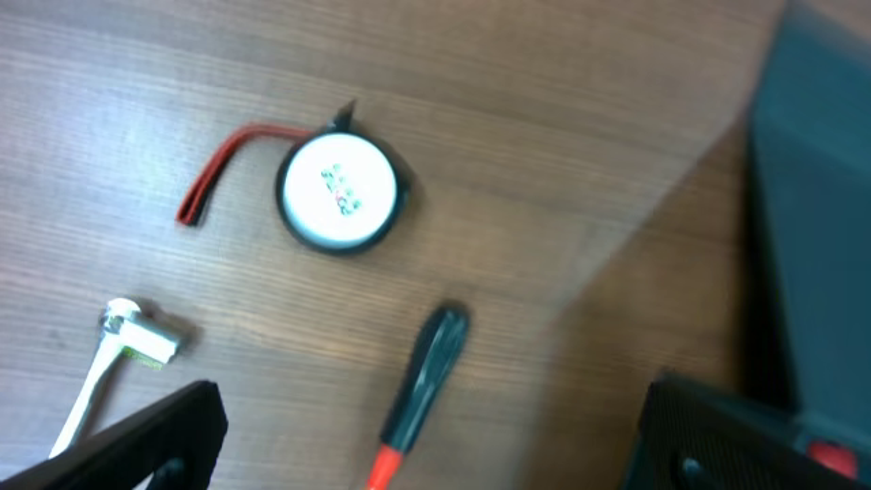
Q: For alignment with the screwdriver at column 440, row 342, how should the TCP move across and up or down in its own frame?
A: right: 0.3 cm; down: 6.1 cm
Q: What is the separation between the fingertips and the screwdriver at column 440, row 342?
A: 11.5 cm
